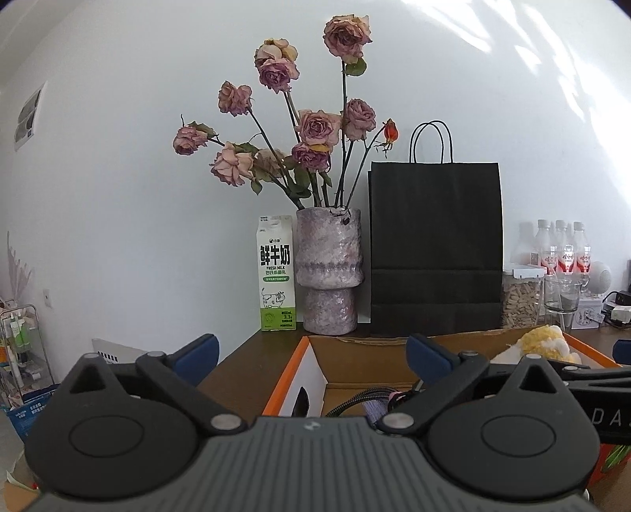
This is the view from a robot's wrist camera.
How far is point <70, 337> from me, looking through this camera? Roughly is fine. The camera is 36 in from point <70, 337>.
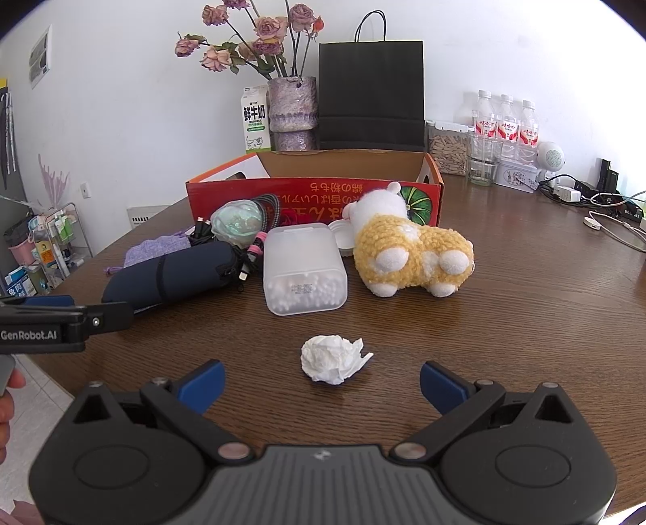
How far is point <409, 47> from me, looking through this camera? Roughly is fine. The camera is 19 in from point <409, 47>.
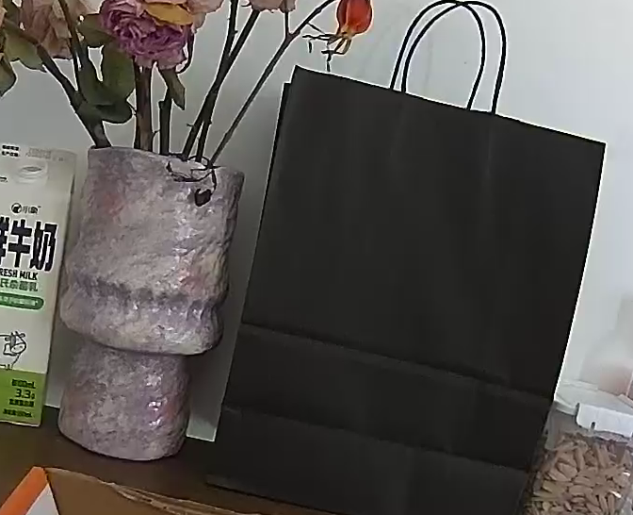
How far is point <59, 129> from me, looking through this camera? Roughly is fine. The camera is 24 in from point <59, 129>.
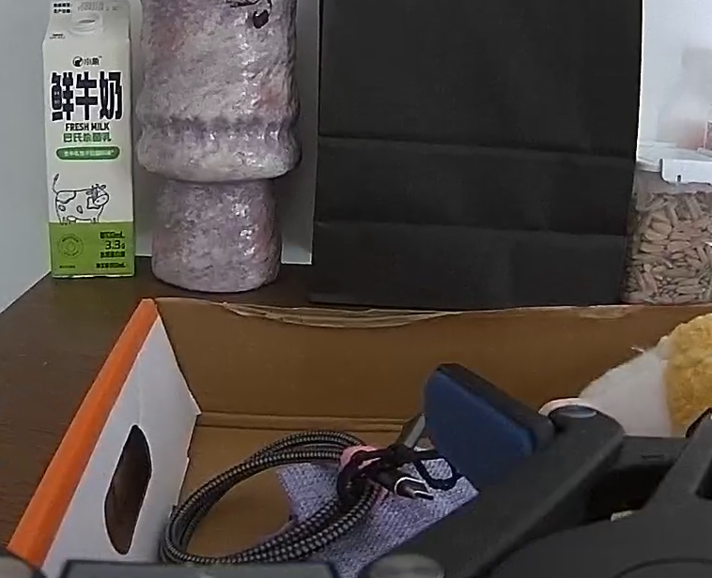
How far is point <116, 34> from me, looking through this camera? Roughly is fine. The camera is 20 in from point <116, 34>.
